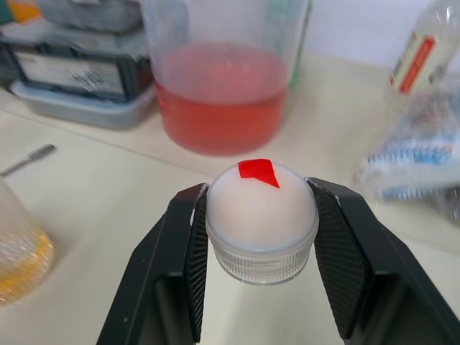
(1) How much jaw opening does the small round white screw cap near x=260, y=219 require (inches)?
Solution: For the small round white screw cap near x=260, y=219, the width is 1.3 in.
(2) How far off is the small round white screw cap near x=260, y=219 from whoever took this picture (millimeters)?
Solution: The range from the camera to the small round white screw cap near x=260, y=219 is 80 mm.
